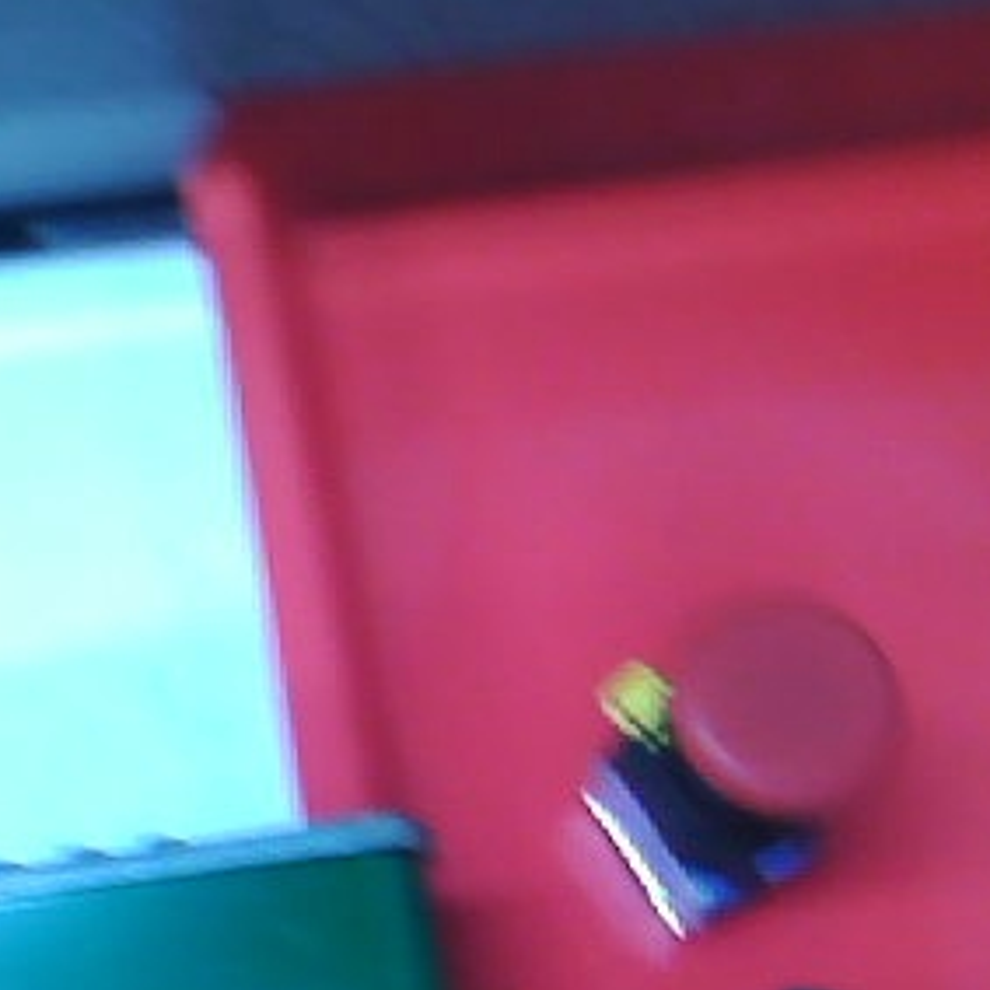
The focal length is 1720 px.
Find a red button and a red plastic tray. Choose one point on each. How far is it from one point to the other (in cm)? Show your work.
Red button: pixel (785, 694), depth: about 28.9 cm
Red plastic tray: pixel (627, 344), depth: about 40.7 cm
Difference in the image plane: about 8.1 cm
Depth difference = 40.7 - 28.9 = 11.8 cm
Straight-line distance = sqrt(difference in the image plane^2 + depth difference^2) = sqrt(8.1^2 + 11.8^2) = 14.3 cm
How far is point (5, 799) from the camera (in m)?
0.37
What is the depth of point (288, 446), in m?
0.36
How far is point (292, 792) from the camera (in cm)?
36.7
